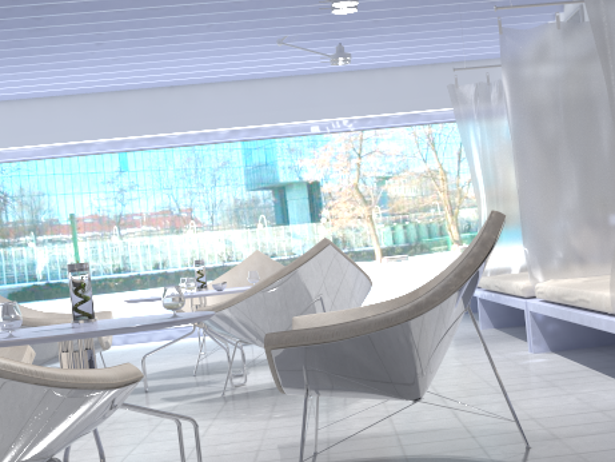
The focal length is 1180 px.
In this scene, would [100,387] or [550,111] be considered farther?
[550,111]

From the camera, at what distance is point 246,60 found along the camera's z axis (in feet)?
35.0

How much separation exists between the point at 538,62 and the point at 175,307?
381cm

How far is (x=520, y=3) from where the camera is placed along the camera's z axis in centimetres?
923

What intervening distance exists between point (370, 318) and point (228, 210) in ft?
33.7

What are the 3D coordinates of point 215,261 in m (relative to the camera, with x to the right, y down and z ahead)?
(-1.02, 0.34, 13.49)

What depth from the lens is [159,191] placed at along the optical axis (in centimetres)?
1351

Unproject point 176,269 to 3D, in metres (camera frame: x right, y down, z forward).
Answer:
(-1.45, 0.43, 13.49)

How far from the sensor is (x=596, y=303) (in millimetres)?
4968

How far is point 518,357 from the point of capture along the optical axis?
21.3 ft

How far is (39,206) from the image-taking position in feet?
44.4

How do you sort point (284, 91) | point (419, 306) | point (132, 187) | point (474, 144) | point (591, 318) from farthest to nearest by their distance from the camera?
point (132, 187) → point (284, 91) → point (474, 144) → point (591, 318) → point (419, 306)

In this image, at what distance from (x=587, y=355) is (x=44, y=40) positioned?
5.10 metres

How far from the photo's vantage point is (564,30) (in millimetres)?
6684

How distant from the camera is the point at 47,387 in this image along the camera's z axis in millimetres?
2388

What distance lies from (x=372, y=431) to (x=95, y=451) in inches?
43.9

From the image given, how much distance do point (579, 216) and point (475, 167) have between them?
7.66 feet

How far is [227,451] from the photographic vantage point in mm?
4304

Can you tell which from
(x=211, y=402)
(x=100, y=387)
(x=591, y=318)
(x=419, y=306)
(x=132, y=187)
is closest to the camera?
(x=100, y=387)

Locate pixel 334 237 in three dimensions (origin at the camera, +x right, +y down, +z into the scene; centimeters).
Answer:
(31, 7, 1347)

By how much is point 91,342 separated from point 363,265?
9.98 meters

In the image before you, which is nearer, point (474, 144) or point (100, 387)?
point (100, 387)

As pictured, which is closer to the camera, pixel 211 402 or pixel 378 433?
pixel 378 433
